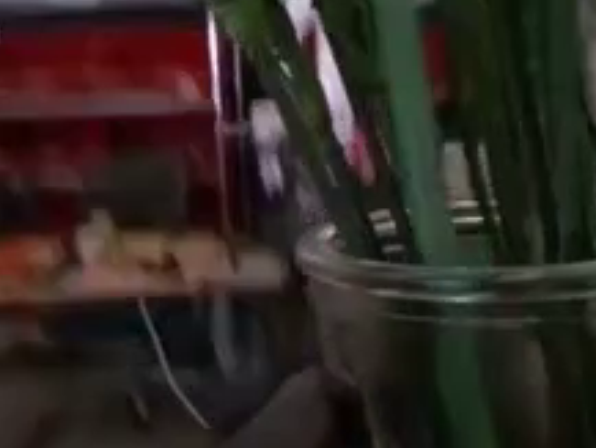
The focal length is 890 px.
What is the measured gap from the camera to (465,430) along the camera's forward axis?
3.51 inches

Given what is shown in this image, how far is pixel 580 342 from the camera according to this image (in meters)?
0.086

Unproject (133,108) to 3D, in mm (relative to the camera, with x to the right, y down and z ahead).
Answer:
(-679, -484, 3968)

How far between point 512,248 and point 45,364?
14.803 ft

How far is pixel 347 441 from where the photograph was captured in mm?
93

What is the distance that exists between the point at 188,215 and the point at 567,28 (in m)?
3.640

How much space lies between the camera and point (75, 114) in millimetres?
4000

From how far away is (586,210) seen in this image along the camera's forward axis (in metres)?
0.090

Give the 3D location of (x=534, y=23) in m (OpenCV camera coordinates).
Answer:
(0.023, -0.020, 0.087)

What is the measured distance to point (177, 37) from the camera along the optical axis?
13.135 feet

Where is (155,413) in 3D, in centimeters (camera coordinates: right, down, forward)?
(-55.5, 76.1, 364.7)

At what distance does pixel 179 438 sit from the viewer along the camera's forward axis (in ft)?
11.201

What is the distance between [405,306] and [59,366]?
4.477m

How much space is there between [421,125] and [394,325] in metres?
0.020

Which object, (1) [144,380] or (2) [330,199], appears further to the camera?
(1) [144,380]

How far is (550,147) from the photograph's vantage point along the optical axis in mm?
89

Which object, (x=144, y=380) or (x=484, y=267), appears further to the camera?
(x=144, y=380)

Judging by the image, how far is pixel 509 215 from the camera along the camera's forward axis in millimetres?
90

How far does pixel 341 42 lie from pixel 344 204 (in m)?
0.016

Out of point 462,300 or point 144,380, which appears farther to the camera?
point 144,380

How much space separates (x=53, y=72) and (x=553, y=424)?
4.121 metres
